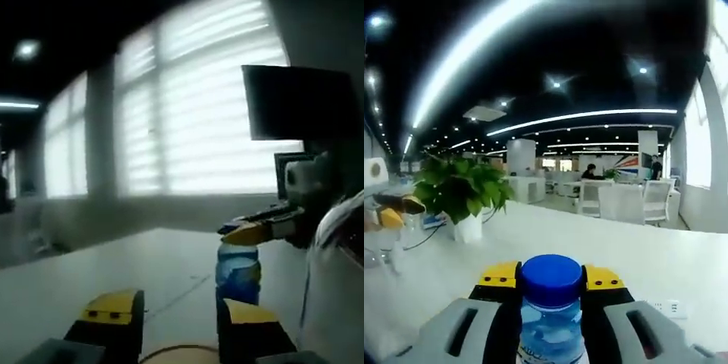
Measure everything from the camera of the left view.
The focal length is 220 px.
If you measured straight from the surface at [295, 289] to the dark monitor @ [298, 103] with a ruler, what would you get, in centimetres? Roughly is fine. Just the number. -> 82
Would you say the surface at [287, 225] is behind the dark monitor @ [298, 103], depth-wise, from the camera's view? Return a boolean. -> false
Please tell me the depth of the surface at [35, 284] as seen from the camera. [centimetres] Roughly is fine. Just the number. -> 58
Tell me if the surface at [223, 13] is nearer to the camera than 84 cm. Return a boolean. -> false
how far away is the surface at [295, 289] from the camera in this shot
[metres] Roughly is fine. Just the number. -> 0.46
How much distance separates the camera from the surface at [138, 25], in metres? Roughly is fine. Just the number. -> 1.93
